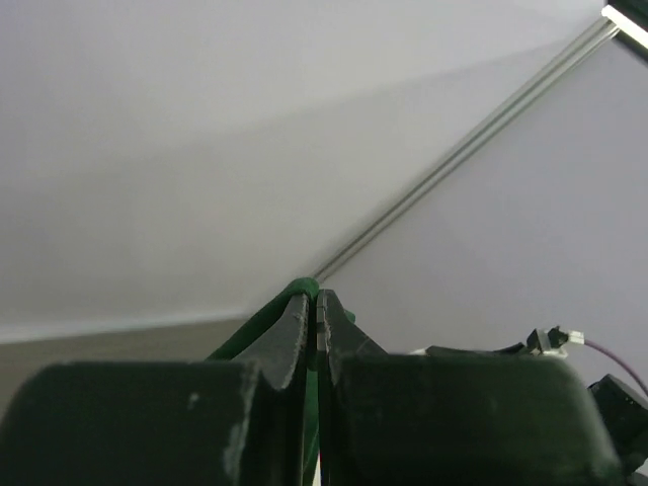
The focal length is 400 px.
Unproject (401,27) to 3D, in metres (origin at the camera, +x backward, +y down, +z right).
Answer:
(-0.500, -0.275, 0.097)

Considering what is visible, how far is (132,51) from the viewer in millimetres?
355

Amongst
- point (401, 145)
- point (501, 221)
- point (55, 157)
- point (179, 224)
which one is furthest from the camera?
point (501, 221)

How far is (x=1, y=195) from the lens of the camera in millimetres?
397

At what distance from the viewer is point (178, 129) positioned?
0.447 meters

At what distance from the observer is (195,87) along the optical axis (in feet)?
1.370

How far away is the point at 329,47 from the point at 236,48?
118mm

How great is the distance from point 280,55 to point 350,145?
22.5 cm

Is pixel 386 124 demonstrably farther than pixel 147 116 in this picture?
Yes

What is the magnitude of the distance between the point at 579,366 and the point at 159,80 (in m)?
0.802

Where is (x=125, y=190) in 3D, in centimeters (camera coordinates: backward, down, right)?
(-47.6, -6.6, -24.1)

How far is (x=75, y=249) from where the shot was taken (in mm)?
508

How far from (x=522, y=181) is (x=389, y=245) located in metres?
0.306

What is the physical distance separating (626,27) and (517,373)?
2.969 ft

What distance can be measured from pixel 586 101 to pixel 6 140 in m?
0.870

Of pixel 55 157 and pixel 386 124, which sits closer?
pixel 55 157

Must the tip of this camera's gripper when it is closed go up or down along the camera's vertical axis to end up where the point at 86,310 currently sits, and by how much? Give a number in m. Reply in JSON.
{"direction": "down", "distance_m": 0.084}

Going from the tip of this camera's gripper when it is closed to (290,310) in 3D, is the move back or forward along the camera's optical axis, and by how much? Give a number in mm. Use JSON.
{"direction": "back", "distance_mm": 33}

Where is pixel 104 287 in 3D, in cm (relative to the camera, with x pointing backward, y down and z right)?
(-59.9, 6.3, -33.4)

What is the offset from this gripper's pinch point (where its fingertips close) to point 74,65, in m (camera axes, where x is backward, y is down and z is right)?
(-0.189, -0.173, -0.213)

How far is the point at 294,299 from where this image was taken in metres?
0.129

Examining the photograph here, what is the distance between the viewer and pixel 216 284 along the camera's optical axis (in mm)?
775

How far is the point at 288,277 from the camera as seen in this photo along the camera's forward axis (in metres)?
0.924

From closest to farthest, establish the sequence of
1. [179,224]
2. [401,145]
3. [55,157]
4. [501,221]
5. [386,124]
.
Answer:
[55,157], [179,224], [386,124], [401,145], [501,221]

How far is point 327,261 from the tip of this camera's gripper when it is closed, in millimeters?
817

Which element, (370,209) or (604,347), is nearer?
(604,347)

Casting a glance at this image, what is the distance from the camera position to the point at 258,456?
4.0cm
